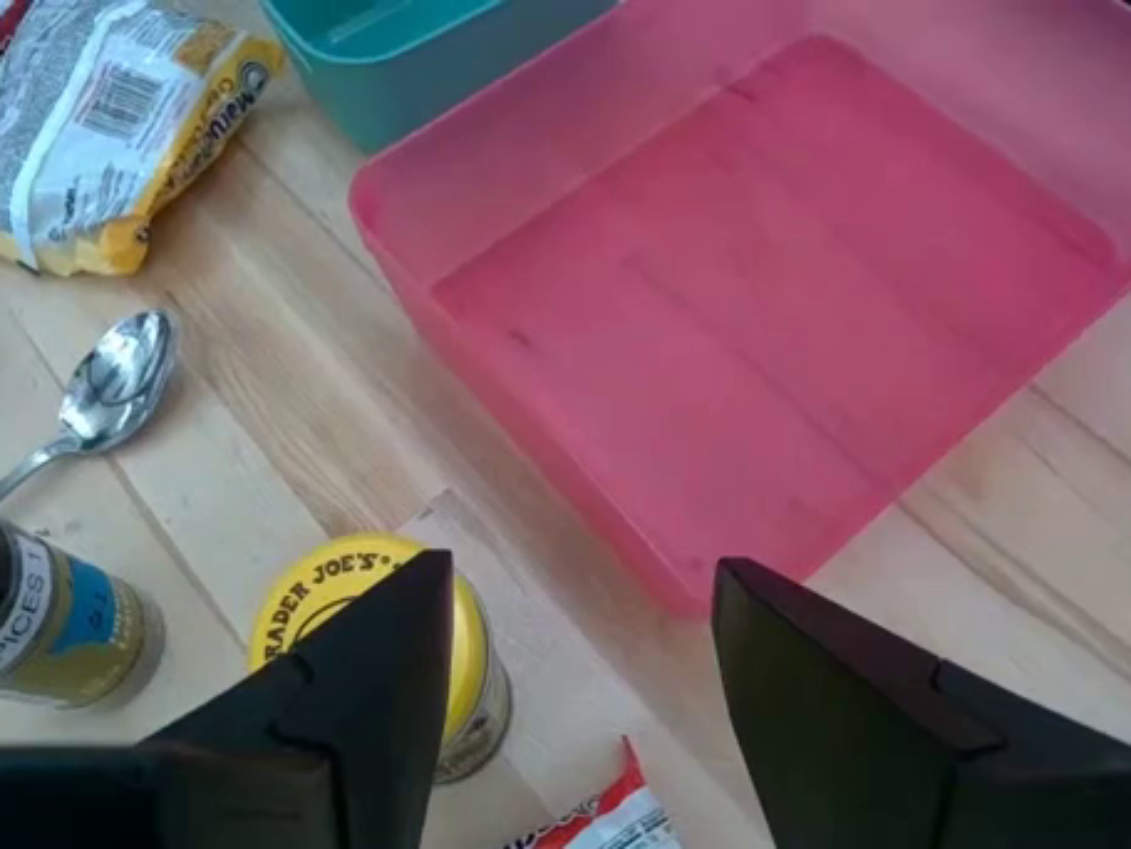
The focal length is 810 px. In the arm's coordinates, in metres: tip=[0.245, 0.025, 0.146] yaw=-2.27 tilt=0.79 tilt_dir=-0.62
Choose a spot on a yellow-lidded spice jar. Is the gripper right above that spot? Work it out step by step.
Yellow-lidded spice jar: at (353, 559)
Where the gripper would land: (584, 719)
Offset right in the picture ~ -0.049 m
Offset up in the picture ~ 0.021 m
Picture right, in the arm's axes = (cos(yaw), sin(yaw)) = (cos(-2.27), sin(-2.27)) = (-0.644, -0.765)
Picture up, in the arm's axes = (-sin(yaw), cos(yaw)) = (0.765, -0.644)
Move = offset right * picture right + offset up * picture up = -0.049 * (-0.644, -0.765) + 0.021 * (0.765, -0.644) = (0.048, 0.024) m
New position = tip + move = (0.245, 0.025) + (0.048, 0.024) = (0.293, 0.049) m
Distance to move = sqrt(0.048**2 + 0.024**2) = 0.054 m
Lined up (within 0.02 m)? 0.054 >= 0.02, so no
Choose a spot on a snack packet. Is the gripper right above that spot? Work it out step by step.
Snack packet: at (127, 85)
Where the gripper would land: (584, 719)
Offset right in the picture ~ -0.172 m
Offset up in the picture ~ 0.231 m
Picture right, in the arm's axes = (cos(yaw), sin(yaw)) = (cos(-2.27), sin(-2.27)) = (-0.644, -0.765)
Picture up, in the arm's axes = (-sin(yaw), cos(yaw)) = (0.765, -0.644)
Move = offset right * picture right + offset up * picture up = -0.172 * (-0.644, -0.765) + 0.231 * (0.765, -0.644) = (0.287, -0.017) m
New position = tip + move = (0.245, 0.025) + (0.287, -0.017) = (0.532, 0.008) m
Distance to move = sqrt(0.287**2 + (-0.017)**2) = 0.288 m
Lined up (within 0.02 m)? 0.288 >= 0.02, so no
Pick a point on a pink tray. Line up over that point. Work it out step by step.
Pink tray: at (750, 239)
Where the gripper would land: (584, 719)
Offset right in the picture ~ 0.072 m
Offset up in the picture ~ 0.183 m
Picture right, in the arm's axes = (cos(yaw), sin(yaw)) = (cos(-2.27), sin(-2.27)) = (-0.644, -0.765)
Picture up, in the arm's axes = (-sin(yaw), cos(yaw)) = (0.765, -0.644)
Move = offset right * picture right + offset up * picture up = 0.072 * (-0.644, -0.765) + 0.183 * (0.765, -0.644) = (0.094, -0.173) m
New position = tip + move = (0.245, 0.025) + (0.094, -0.173) = (0.339, -0.148) m
Distance to move = sqrt(0.094**2 + (-0.173)**2) = 0.197 m
Lined up to begin with (within 0.02 m)? 0.197 >= 0.02, so no
